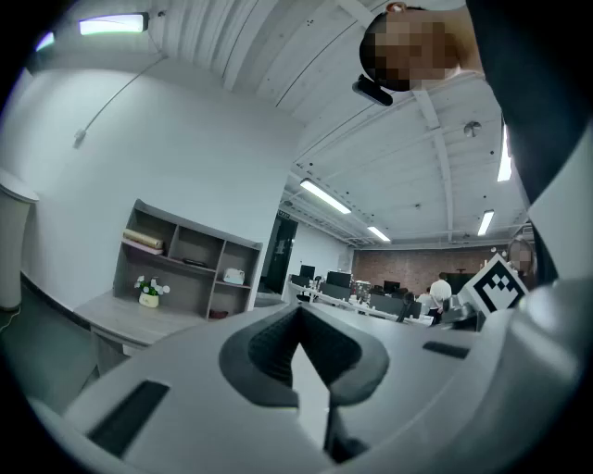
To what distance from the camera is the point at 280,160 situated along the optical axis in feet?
4.131

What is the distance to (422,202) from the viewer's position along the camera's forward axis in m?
2.218

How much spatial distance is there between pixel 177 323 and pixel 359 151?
255.0 centimetres

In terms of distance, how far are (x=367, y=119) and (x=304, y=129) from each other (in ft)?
2.574

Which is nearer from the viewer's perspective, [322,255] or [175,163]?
[175,163]

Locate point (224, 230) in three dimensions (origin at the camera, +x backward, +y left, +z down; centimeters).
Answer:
(-93.9, 52.1, -4.6)

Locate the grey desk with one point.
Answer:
[121,319]

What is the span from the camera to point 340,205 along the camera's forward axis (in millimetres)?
2466

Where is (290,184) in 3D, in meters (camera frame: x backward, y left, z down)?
(-2.854, 0.139, -1.123)

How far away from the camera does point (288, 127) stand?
134.7cm

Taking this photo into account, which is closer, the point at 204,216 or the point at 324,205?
the point at 204,216

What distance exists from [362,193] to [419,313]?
231.5cm

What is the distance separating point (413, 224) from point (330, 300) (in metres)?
3.012

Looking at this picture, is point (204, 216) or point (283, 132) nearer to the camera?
point (204, 216)

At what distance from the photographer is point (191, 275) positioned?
31.09 inches

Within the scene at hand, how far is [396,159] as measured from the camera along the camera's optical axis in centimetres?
160.1

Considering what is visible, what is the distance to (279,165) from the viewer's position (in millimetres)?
1252

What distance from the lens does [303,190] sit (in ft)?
9.541
